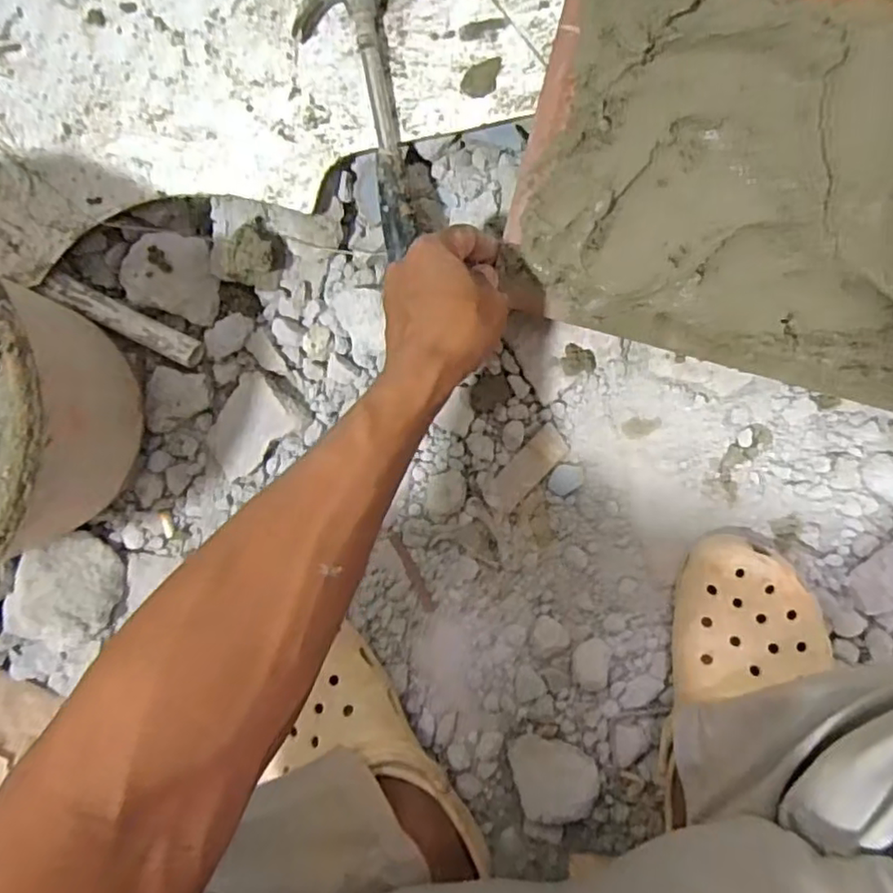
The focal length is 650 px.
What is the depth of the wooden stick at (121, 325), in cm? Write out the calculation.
Edges: (43, 280), (202, 359)
True size ~ 14.1 cm
Apparent size = sqrt((202 - 43)**2 + (359 - 280)**2) = 178 px
Depth = focal length * true size / apparent size = 650 * 14.1 / 178 = 51.5 cm
